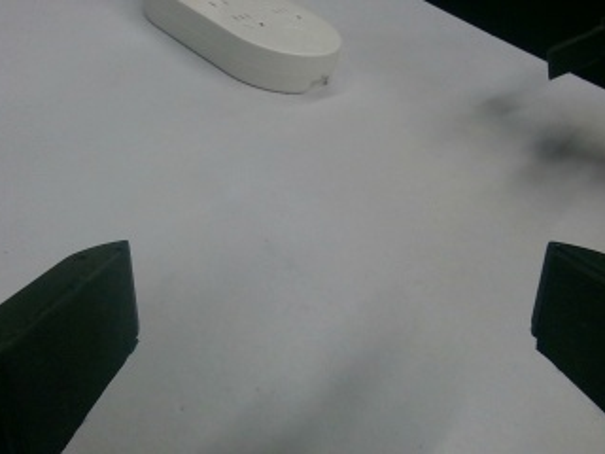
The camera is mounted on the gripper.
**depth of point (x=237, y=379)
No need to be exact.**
15 cm.

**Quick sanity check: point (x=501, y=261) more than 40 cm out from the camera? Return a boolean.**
False

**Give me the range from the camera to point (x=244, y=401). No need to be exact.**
15 cm.

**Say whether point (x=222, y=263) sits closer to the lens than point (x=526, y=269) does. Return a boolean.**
True

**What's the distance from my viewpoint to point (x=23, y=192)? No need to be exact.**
18 cm.

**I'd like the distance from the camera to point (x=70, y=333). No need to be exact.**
7 cm.

